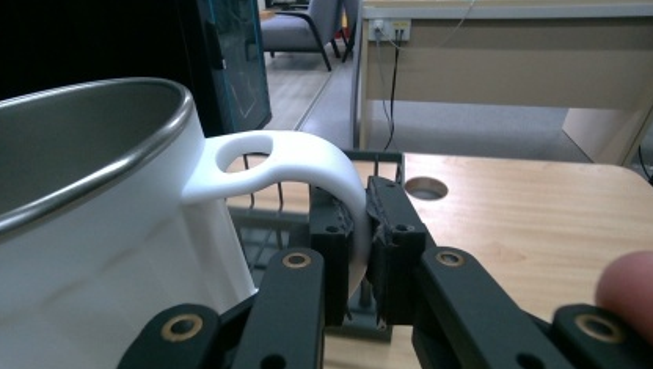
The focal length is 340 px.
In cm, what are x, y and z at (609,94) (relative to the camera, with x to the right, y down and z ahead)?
(123.3, -38.9, 147.8)

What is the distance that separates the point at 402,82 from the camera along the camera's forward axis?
1.578 metres

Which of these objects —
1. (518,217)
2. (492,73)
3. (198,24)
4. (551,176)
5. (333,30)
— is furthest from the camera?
(333,30)

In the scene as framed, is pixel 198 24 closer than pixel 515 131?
Yes

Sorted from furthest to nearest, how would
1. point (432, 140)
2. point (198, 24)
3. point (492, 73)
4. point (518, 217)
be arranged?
point (432, 140) → point (492, 73) → point (198, 24) → point (518, 217)

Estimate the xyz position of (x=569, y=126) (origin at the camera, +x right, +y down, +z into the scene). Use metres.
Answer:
(1.475, -0.353, 2.063)

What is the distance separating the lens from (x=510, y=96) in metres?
1.538

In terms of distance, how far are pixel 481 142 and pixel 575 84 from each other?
0.596 meters

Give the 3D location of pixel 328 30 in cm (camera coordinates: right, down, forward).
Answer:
(2.2, -144.7, 320.4)

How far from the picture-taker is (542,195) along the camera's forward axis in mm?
382

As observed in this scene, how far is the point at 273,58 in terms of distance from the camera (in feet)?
12.546

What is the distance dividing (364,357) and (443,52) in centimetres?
149.8

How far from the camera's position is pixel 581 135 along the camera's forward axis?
1.927 metres

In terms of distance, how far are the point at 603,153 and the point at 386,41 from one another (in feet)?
4.178

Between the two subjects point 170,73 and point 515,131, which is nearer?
point 170,73

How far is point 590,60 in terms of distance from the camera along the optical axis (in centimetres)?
141.4

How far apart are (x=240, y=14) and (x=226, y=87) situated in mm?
429

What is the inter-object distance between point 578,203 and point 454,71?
4.242 feet

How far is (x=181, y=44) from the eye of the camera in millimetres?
1252

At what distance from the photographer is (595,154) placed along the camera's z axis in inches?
71.09

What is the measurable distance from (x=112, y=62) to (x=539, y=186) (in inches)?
55.86

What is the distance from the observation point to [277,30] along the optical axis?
10.059 feet
